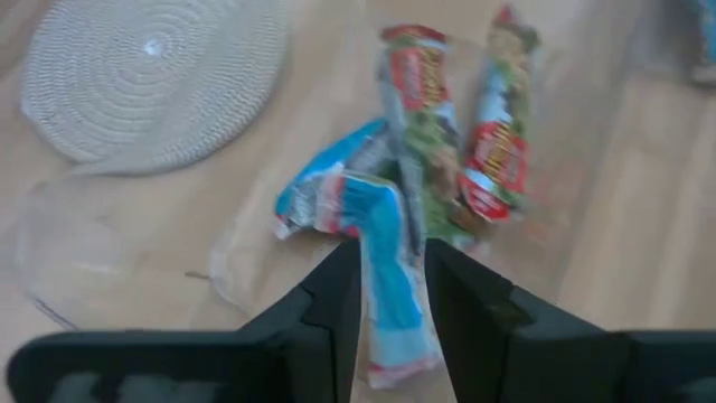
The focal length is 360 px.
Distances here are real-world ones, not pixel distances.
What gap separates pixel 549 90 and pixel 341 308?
0.234m

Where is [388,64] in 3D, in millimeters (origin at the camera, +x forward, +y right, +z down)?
(182, 17, -68)

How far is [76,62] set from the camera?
0.264 metres

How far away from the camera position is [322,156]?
0.203m

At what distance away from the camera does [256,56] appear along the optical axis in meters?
0.258

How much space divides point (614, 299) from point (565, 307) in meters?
0.027

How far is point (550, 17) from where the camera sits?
0.258m

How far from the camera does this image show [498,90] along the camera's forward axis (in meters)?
0.193

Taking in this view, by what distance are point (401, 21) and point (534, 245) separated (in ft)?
0.595

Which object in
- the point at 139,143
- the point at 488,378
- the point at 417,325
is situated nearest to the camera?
the point at 488,378

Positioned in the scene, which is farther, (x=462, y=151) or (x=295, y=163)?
(x=295, y=163)

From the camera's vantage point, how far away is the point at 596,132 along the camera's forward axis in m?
0.225

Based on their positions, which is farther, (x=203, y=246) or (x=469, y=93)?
(x=469, y=93)

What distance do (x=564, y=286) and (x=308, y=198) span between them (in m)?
0.147

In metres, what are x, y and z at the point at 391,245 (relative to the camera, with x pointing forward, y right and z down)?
(0.175, 0.017, 0.022)

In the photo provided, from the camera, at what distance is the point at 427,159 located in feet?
0.601

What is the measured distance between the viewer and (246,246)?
21.6 cm

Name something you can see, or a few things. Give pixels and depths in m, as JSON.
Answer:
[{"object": "blue bar", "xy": [360, 218], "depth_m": 0.187}]
